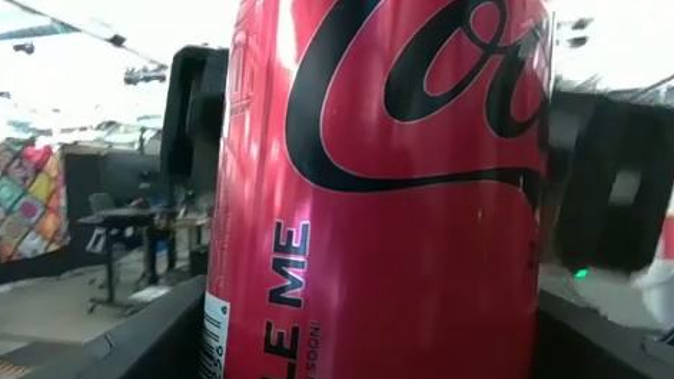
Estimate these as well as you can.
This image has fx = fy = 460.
the point at 43,299/the point at 188,373 farther from lens: The point at 43,299
viewer distance to the point at 112,107: 517.0 cm
depth order the point at 344,312 vs the point at 624,158 - farther: The point at 624,158
the point at 80,189 → the point at 424,306 length: 595.2 cm
